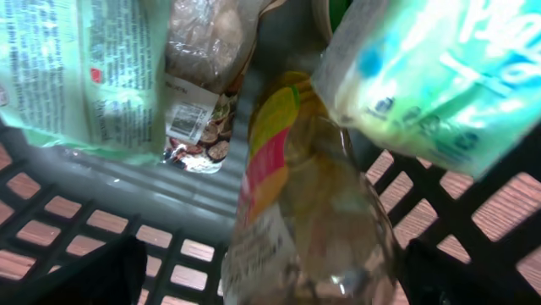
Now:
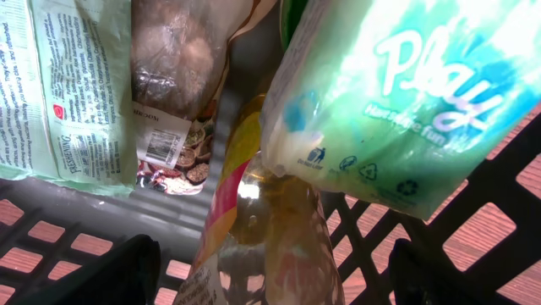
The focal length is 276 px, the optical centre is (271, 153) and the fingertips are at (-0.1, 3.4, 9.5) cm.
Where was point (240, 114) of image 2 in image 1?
[265, 91]
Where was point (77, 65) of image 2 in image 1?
[120, 26]
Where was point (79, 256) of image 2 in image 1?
[95, 232]
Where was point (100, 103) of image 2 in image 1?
[138, 68]
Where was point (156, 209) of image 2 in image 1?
[171, 188]
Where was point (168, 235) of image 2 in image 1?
[181, 214]
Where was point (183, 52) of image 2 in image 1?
[217, 23]
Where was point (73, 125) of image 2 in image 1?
[109, 90]
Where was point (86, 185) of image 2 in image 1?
[116, 154]
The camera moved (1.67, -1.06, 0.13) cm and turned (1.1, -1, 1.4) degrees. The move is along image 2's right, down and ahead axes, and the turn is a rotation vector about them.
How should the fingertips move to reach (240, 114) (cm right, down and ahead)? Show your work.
Match in image 1: (265, 91)
Lens distortion: small
With the camera's turn undone = (265, 91) rotated by (-1.1, 1, -1.4) degrees = (268, 97)
Shift in x = 268 - 240 = 28 px
Pixels from centre = 268 - 271 = -3 px
Depth = (focal length * move right - pixels from centre * move ahead) / shift = (276 * 1.67 - (-3) * 0.13) / 28 = (460.92 - (-0.39)) / 28 = 461.31 / 28 = 16.5 cm
Right of the camera = (x - centre x) * depth / focal length = (240 - 271) * 16.5 / 276 = -1.9 cm
Down from the camera = (y - centre y) * depth / focal length = (114 - 153) * 16.5 / 276 = -2.3 cm
Offset = (right, down, depth) - fingertips = (-1.9, -2.3, 16.5) - (-0.1, 3.4, 9.5) = (-1.8, -5.7, 7.0) cm
Is that point where the fingertips would close? no
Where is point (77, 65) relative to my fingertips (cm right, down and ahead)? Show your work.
Match in image 1: (120, 26)
Lens distortion: small
With the camera's turn undone = (120, 26) rotated by (-1.1, 1, -1.4) degrees = (125, 37)
Shift in x = 125 - 77 = 48 px
Pixels from centre = 125 - 271 = -146 px
Depth = (focal length * move right - pixels from centre * move ahead) / shift = (276 * 1.67 - (-146) * 0.13) / 48 = (460.92 - (-18.98)) / 48 = 479.9 / 48 = 10.0 cm
Right of the camera = (x - centre x) * depth / focal length = (77 - 271) * 10.0 / 276 = -7.0 cm
Down from the camera = (y - centre y) * depth / focal length = (65 - 153) * 10.0 / 276 = -3.2 cm
Offset = (right, down, depth) - fingertips = (-7.0, -3.2, 10.0) - (-0.1, 3.4, 9.5) = (-6.9, -6.6, 0.5) cm
Is that point where the fingertips would close? no
